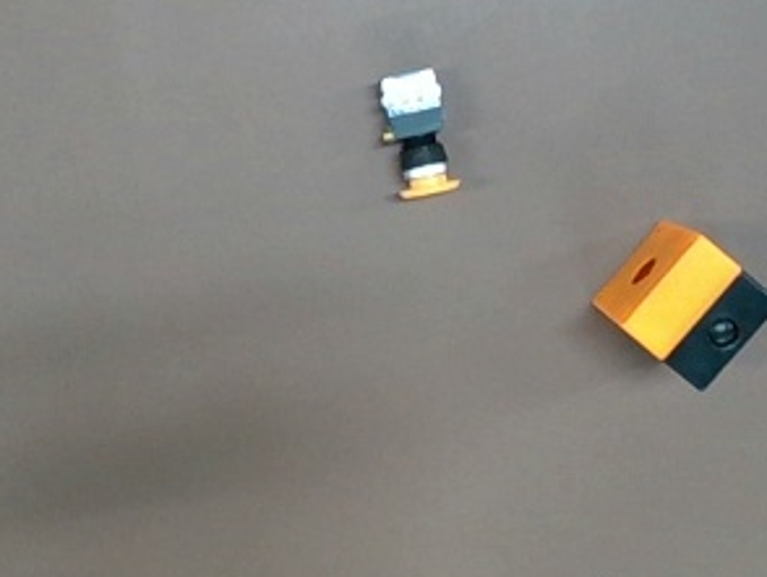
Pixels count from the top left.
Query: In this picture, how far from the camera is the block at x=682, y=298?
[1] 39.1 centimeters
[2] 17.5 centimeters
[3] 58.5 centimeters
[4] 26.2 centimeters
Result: 3
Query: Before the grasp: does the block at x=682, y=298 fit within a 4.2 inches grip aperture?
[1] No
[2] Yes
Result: 2
